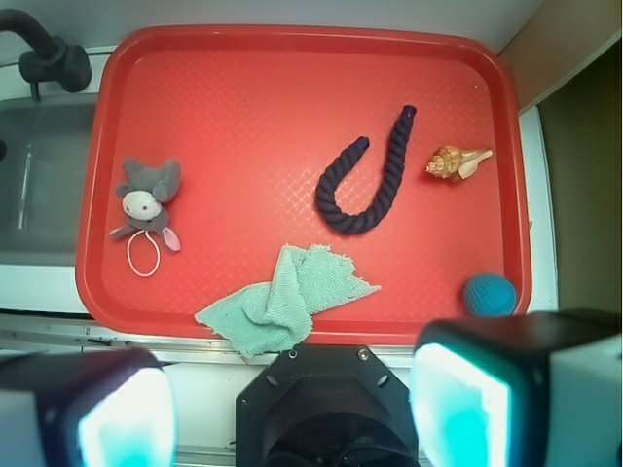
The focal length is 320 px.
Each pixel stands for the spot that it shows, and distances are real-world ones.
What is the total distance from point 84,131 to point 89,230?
10.8 cm

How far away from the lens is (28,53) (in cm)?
27.7

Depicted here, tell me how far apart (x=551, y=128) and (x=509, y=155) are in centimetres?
6.9

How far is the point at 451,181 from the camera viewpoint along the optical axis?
30.9 cm

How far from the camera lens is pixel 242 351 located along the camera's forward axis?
276 mm

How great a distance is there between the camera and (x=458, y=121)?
1.041 ft

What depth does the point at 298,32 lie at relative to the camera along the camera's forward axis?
0.317 m

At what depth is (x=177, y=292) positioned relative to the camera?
0.292 metres

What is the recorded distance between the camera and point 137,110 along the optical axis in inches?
12.27

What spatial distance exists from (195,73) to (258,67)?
6.4 centimetres

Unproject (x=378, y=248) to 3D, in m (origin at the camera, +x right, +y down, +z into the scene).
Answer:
(0.077, 0.010, 0.300)

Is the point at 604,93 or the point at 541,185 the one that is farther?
the point at 541,185

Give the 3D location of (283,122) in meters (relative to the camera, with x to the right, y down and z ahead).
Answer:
(-0.012, -0.114, 0.313)

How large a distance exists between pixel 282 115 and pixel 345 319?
0.204 meters

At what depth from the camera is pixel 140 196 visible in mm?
272

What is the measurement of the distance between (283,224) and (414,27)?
246 millimetres

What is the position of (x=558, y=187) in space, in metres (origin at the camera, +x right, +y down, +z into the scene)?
(0.269, -0.052, 0.309)

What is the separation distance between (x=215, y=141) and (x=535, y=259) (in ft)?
1.118

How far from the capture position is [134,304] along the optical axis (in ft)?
0.952
